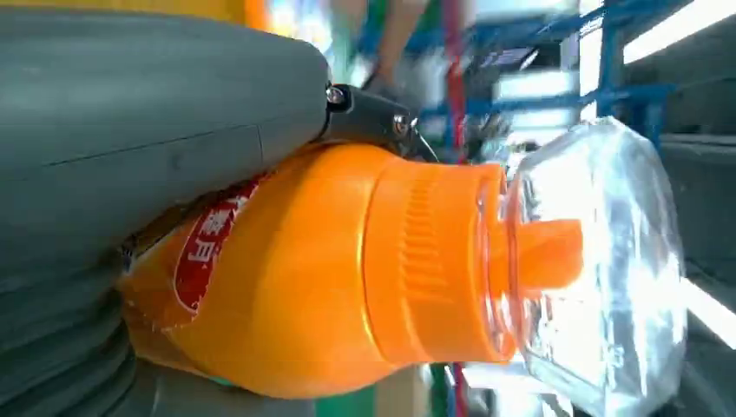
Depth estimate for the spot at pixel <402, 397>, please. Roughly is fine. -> Approximately 941 mm.
